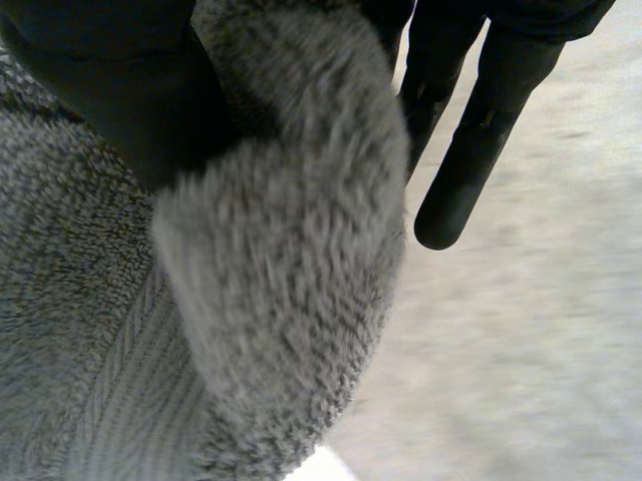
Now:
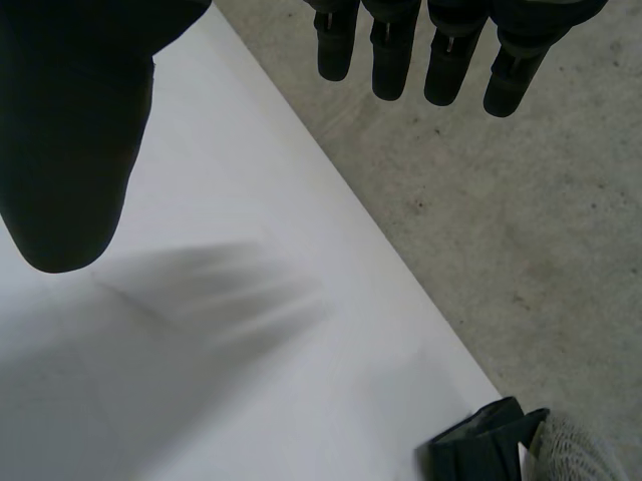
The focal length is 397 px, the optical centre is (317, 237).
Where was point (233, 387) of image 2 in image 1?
out of view
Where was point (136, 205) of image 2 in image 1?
out of view
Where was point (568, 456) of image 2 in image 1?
out of view
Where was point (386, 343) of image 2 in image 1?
out of view
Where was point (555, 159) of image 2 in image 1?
[485, 339]
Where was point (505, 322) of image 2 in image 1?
out of view
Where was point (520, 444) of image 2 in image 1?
out of view
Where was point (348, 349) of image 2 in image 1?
out of view
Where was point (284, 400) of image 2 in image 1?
out of view
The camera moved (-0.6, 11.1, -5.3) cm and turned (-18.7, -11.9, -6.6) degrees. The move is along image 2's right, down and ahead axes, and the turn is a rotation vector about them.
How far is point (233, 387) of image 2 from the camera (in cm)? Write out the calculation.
Match in image 1: out of view, so can't triangulate
Depth ≈ 21.3 cm
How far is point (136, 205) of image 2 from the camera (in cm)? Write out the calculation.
Match in image 1: out of view, so can't triangulate
Depth ≈ 24.4 cm
